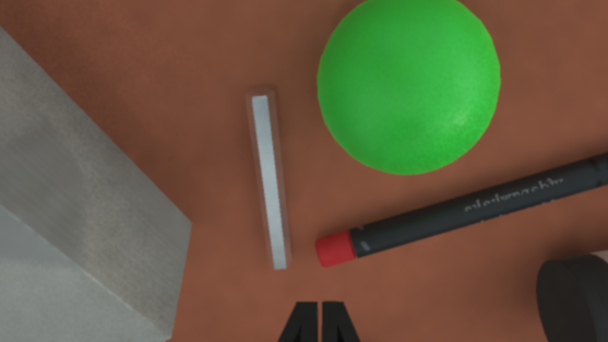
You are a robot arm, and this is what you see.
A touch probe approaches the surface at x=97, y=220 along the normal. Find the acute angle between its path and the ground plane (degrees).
0 degrees
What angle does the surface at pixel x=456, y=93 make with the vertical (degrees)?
67 degrees
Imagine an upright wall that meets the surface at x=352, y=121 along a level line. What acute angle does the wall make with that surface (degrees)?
41 degrees
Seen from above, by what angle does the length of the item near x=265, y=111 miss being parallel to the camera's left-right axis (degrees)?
87 degrees
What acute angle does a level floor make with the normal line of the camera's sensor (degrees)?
57 degrees
